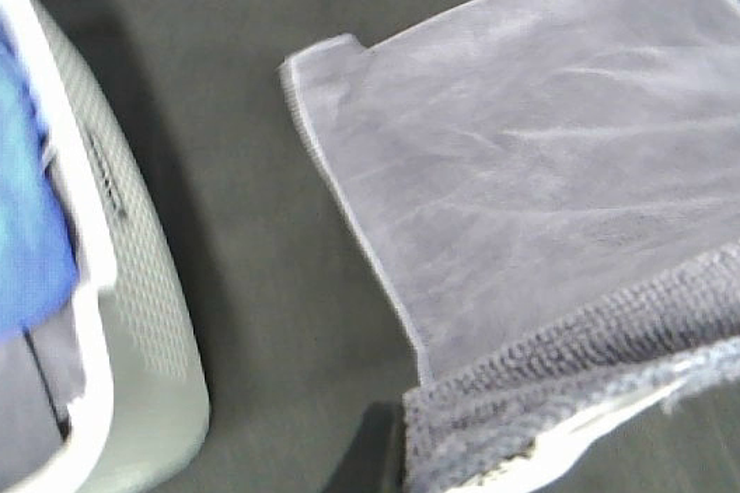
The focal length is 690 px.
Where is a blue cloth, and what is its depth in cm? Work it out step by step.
Pixel: (18, 275)
Endpoints: (18, 59), (18, 332)
Size in pixels = 332 − 59 = 273 px
Real size ≈ 17.5 cm
Distance = focal length × real size / size in pixels = 690 × 17.5 / 273 = 44.2 cm
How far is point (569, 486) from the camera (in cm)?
44.8
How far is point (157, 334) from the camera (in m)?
0.361
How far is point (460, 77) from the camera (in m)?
0.520
